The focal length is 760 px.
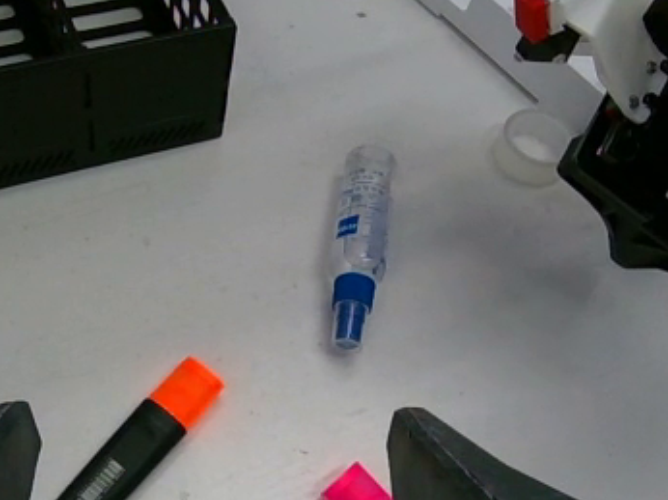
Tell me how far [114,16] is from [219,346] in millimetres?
256

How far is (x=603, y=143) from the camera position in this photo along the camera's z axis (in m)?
0.381

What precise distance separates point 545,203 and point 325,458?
0.233m

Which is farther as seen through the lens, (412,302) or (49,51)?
(49,51)

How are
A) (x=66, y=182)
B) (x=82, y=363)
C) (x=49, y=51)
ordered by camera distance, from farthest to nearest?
(x=49, y=51), (x=66, y=182), (x=82, y=363)

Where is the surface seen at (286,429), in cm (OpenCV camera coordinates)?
(-2.4, 9.3, 38.9)

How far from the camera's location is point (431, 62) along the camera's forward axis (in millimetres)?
564

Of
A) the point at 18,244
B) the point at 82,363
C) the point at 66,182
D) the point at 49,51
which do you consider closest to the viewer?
the point at 82,363

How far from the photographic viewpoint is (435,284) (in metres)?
0.460

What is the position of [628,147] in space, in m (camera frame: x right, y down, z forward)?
(0.136, -0.046, 0.380)

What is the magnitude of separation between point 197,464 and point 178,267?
0.116m

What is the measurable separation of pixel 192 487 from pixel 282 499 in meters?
0.046

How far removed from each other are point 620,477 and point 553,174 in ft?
0.648

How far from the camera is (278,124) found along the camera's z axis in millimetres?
503

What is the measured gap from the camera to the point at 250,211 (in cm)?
46.0

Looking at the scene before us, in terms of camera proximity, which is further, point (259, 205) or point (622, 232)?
point (259, 205)

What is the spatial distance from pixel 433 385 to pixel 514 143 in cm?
17.7

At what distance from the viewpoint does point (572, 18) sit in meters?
0.352

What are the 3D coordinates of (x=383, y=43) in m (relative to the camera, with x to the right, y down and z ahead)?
(0.033, -0.145, 0.565)

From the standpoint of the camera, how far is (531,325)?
459mm

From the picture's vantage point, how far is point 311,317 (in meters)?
0.429

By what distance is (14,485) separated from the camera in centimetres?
12.8
